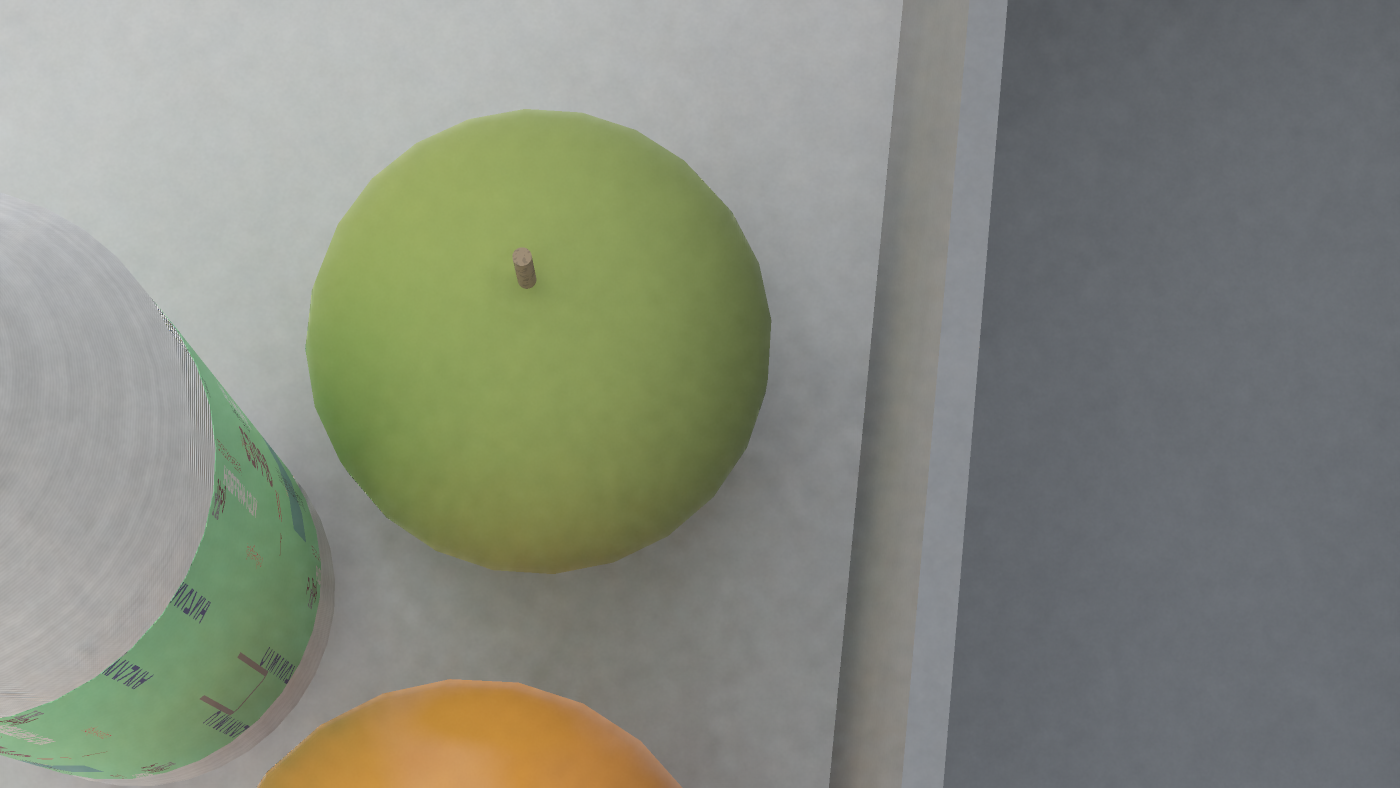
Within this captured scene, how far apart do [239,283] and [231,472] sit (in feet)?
0.327

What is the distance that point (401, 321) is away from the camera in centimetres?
29.9

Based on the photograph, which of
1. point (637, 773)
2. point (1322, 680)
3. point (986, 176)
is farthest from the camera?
point (1322, 680)

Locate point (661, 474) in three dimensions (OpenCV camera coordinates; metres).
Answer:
(-0.005, 0.011, 0.306)

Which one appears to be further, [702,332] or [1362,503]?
[1362,503]

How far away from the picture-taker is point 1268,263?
1.182 feet

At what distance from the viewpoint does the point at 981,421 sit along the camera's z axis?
353 millimetres

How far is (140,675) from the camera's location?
264 millimetres

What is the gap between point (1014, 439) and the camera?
0.353 m

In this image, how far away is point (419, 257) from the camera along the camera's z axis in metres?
0.300

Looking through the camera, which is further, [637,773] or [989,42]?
[637,773]

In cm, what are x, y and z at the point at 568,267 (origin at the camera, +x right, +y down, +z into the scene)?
(-1.8, -1.7, 29.7)

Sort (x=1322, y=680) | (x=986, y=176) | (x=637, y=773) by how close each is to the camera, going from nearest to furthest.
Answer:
(x=986, y=176), (x=637, y=773), (x=1322, y=680)

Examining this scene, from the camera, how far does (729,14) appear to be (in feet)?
1.224

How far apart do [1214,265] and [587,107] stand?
0.346 feet

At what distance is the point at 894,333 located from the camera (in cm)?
30.6

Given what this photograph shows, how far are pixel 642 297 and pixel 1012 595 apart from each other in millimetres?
86

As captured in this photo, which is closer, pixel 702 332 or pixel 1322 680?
pixel 702 332

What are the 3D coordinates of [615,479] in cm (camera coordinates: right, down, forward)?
(-1.1, 1.2, 30.2)

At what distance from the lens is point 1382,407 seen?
0.355m

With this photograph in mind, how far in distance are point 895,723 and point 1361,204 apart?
0.543 ft

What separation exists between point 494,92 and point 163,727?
0.413 ft

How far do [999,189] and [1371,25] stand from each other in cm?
6.9
